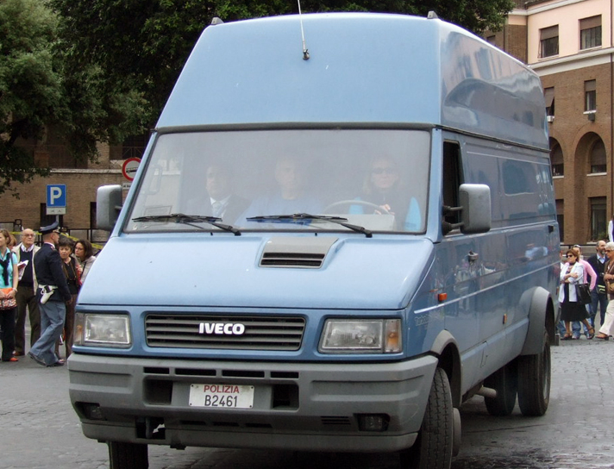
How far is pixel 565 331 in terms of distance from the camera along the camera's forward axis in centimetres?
2293

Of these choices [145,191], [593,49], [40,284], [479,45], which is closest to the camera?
[145,191]

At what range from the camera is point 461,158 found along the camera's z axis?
26.4 ft

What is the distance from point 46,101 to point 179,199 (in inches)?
1109

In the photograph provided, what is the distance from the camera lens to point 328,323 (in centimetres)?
641

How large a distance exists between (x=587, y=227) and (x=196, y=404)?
5594cm

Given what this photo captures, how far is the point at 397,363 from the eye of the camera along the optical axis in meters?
6.47

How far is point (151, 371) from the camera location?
6.60 m

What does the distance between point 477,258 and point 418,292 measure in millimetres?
1651

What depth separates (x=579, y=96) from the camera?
6035cm

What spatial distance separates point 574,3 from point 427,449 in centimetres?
5655

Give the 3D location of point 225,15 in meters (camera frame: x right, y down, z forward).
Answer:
(-1.59, -4.26, 23.66)

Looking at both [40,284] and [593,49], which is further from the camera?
[593,49]

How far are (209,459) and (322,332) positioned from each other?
2650mm

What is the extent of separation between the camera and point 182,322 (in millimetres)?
6574

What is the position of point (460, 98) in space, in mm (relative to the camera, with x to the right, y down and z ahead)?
(1054, -930, 8343)

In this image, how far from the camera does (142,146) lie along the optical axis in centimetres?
5644

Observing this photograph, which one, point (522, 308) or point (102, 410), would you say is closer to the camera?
point (102, 410)

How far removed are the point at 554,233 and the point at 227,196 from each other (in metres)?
5.56

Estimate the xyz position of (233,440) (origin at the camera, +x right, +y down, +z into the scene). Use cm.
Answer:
(-40, 111, 656)

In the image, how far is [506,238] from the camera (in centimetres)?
939

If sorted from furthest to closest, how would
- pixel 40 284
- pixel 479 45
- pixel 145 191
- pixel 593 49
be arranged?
pixel 593 49
pixel 40 284
pixel 479 45
pixel 145 191
